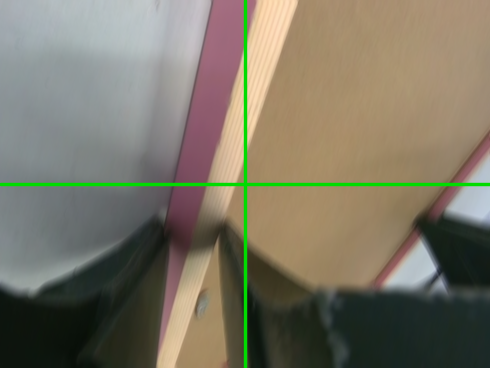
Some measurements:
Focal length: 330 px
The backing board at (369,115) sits 0.11 meters from the gripper's fingertips.
